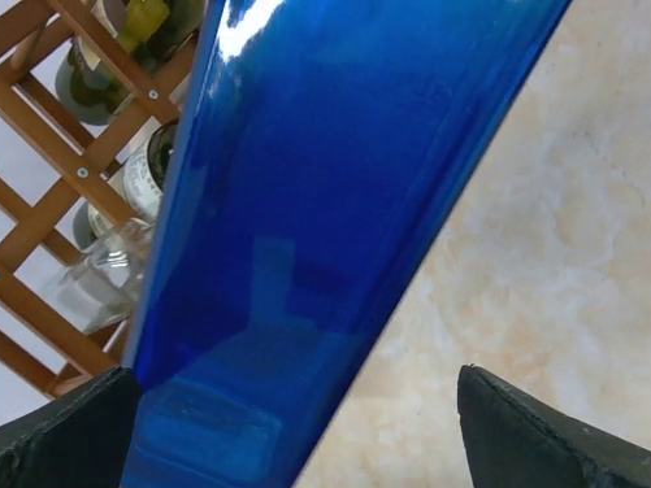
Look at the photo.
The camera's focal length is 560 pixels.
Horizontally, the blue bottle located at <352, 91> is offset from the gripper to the right.
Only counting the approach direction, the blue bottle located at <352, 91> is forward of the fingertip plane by 2.0 centimeters.
